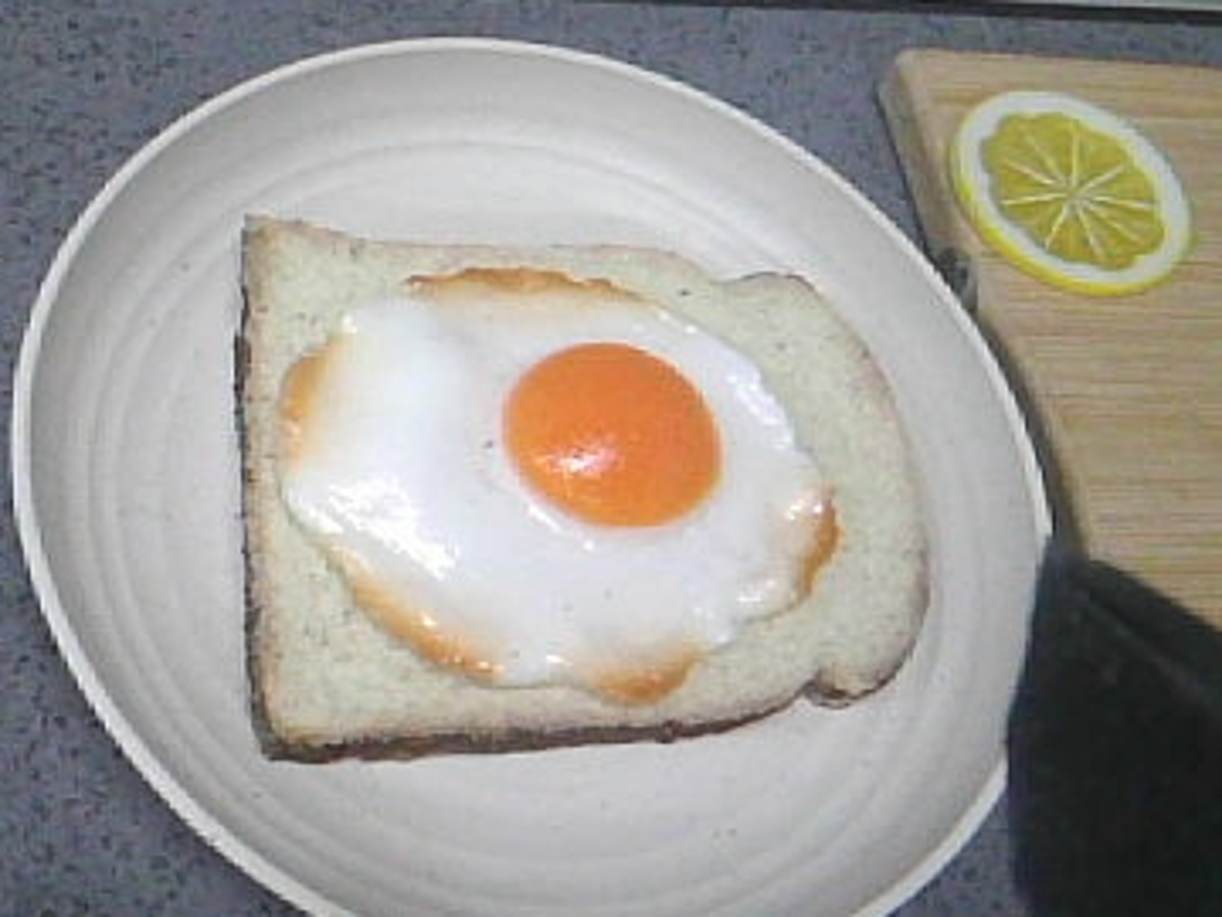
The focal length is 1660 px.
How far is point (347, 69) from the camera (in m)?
0.355
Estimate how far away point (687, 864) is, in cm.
29.3
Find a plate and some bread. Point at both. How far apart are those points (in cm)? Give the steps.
Plate: pixel (619, 871), depth ≈ 29.0 cm
Bread: pixel (341, 687), depth ≈ 28.5 cm
Offset across the image ≈ 5.8 cm
Depth offset = 29.0 - 28.5 = 0.5 cm
Total distance = √(offset across the image² + depth offset²) = √(5.8² + 0.5²) = 5.8 cm
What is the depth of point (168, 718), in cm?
28.0
